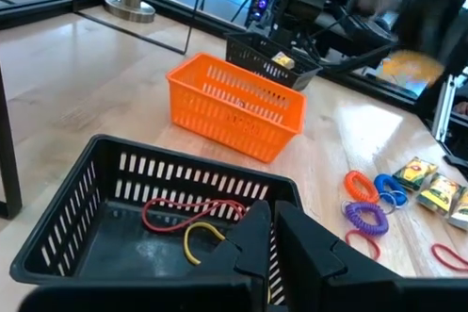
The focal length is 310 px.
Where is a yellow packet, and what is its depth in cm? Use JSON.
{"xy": [467, 219], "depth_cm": 37.2}
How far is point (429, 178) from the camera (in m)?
0.418
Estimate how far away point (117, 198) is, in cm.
24.0
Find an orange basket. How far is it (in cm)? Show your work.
Location: (238, 108)
Opposite edges: (168, 79), (297, 133)
Span in pixels = sqrt((297 - 168)**2 + (133 - 79)**2) = 140 px
Physical span ~ 14.6 cm
Depth = focal length * physical span / span in pixels = 310 * 14.6 / 140 = 32.3 cm
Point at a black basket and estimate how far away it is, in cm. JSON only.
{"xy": [250, 58], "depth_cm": 52.0}
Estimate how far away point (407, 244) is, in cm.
32.8
